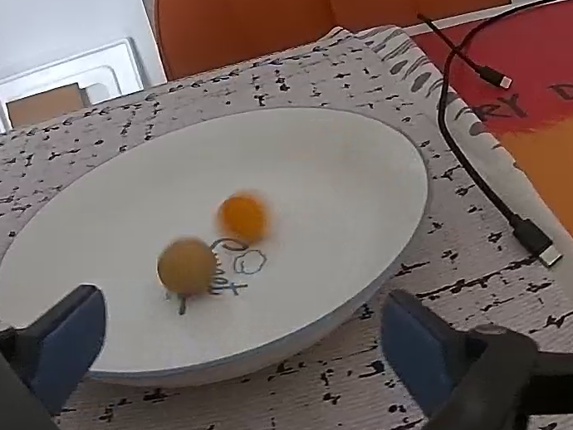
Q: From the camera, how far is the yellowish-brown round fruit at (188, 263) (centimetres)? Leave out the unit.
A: 28.0
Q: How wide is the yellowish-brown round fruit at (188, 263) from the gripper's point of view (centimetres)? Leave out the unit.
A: 2.6
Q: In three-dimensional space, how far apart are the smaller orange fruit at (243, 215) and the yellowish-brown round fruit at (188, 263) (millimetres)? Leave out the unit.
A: 44
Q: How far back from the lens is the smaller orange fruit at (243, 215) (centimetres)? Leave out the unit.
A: 31.0
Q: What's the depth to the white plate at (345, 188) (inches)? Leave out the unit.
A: 12.1
